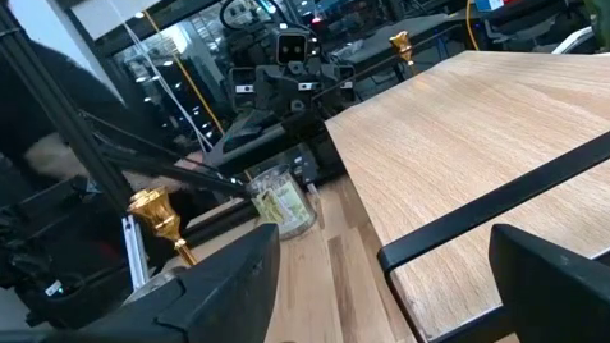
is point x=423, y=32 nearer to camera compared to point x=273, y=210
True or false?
False.
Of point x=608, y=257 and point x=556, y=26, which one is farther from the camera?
Point x=556, y=26.
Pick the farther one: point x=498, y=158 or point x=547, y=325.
Point x=498, y=158.
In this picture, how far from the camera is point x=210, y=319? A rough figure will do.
67 millimetres.
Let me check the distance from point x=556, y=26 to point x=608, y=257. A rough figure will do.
4030 millimetres.
